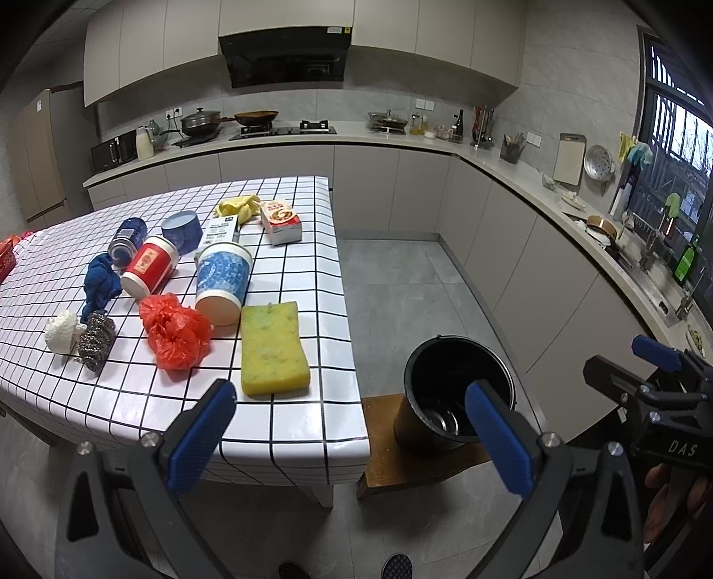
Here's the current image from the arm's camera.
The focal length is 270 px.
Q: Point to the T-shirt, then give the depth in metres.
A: no T-shirt in this image
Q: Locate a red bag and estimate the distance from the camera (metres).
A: 175,332, 0.22 m
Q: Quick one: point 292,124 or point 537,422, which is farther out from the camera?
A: point 292,124
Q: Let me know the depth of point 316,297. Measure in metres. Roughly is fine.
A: 0.33 m
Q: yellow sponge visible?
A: yep
